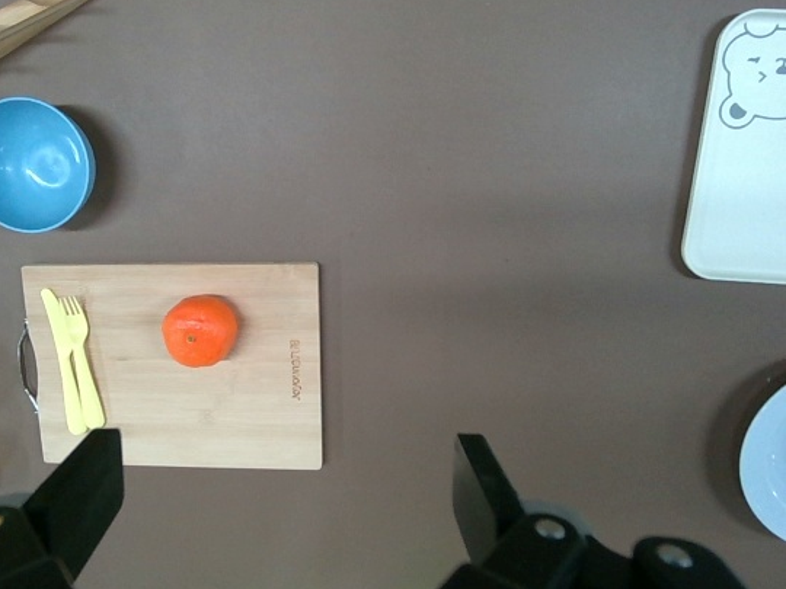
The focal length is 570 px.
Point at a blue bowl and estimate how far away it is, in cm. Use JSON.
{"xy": [26, 157], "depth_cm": 59.7}
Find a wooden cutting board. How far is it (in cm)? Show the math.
Position in the image: (243, 412)
Opposite edges: (39, 368), (320, 366)
Size in the image = √((320 - 39)² + (368 - 366)²) = 281 px
Real size ≈ 32.3 cm
Depth = focal length × real size / size in the image = 570 × 32.3 / 281 = 65.5 cm
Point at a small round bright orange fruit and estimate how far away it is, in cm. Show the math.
Position in the image: (201, 326)
Opposite edges: (162, 331), (237, 331)
Size in the image = 237 - 162 = 75 px
Real size ≈ 7.6 cm
Depth = focal length × real size / size in the image = 570 × 7.6 / 75 = 57.8 cm
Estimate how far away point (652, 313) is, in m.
0.599
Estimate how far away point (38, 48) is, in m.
0.594
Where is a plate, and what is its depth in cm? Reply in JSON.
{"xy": [764, 441], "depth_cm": 60.3}
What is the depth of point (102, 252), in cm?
62.6
